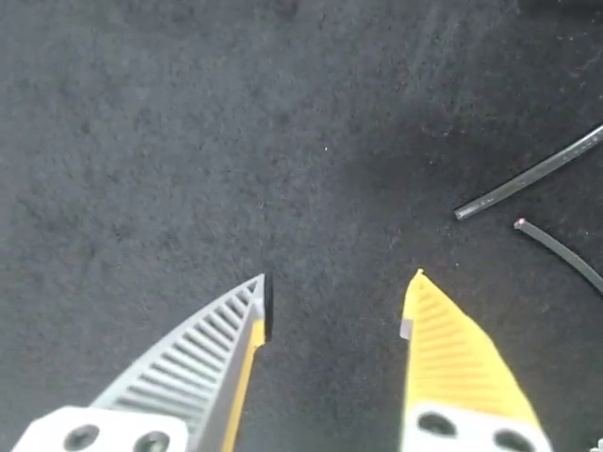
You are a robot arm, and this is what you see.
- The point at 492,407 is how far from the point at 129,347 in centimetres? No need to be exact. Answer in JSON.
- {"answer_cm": 17}
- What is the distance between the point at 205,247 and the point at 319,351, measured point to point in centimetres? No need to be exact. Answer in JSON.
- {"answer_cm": 7}
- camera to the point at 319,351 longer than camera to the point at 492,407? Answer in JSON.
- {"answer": true}
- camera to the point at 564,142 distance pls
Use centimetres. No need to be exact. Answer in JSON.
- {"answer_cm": 16}
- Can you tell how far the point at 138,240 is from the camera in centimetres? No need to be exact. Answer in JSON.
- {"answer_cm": 18}
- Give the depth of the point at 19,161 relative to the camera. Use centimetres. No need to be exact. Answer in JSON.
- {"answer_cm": 17}
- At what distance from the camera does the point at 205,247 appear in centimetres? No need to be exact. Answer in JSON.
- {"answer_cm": 18}
